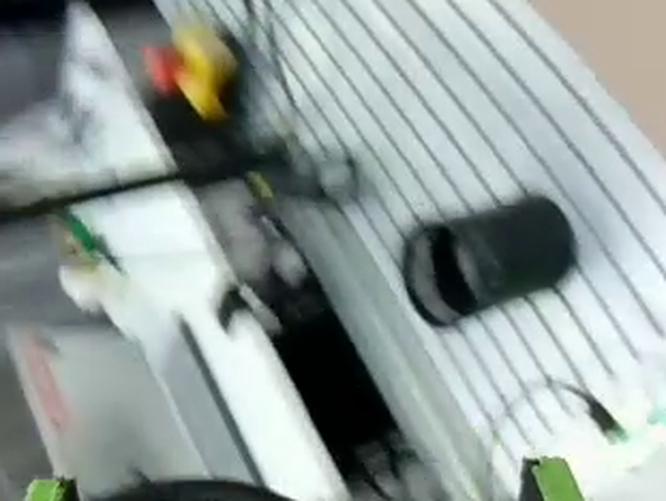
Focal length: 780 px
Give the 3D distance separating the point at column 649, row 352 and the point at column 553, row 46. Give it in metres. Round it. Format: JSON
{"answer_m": 0.22}
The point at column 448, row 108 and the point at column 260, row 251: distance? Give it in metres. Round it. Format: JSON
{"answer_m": 0.32}
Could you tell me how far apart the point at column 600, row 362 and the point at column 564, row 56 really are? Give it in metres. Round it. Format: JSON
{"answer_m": 0.22}
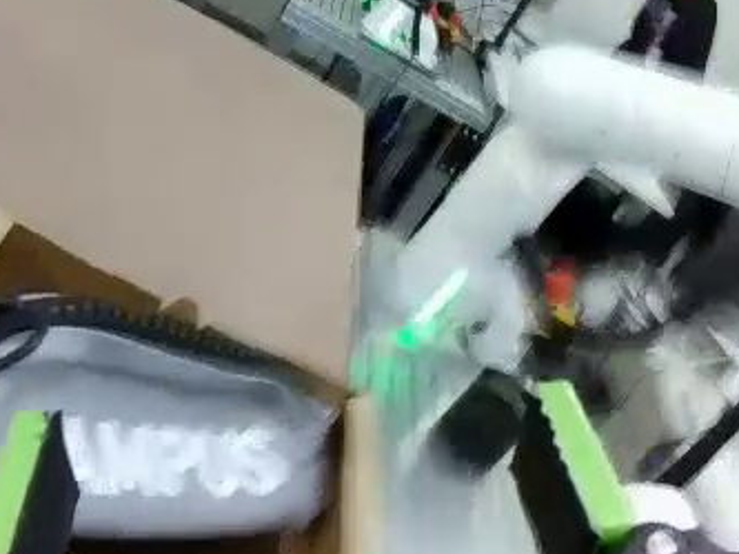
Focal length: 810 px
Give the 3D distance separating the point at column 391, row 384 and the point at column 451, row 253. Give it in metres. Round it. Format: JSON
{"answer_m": 0.18}
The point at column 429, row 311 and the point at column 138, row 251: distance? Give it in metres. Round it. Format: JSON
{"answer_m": 0.47}
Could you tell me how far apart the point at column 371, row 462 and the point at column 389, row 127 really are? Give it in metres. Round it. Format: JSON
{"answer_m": 2.04}
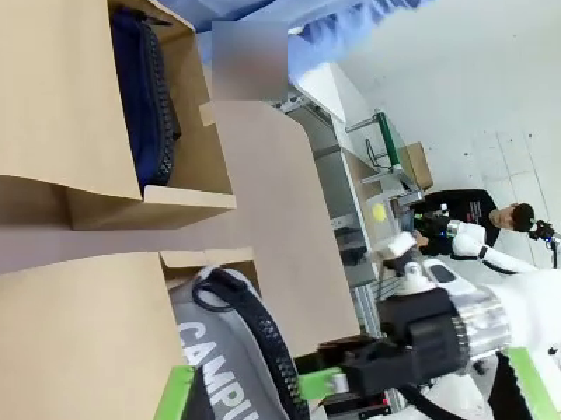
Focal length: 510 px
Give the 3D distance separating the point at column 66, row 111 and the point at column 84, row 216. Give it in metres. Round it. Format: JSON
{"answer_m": 0.14}
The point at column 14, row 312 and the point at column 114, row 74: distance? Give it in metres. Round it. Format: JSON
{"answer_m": 0.23}
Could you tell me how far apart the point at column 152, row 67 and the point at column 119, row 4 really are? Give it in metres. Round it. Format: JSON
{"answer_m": 0.09}
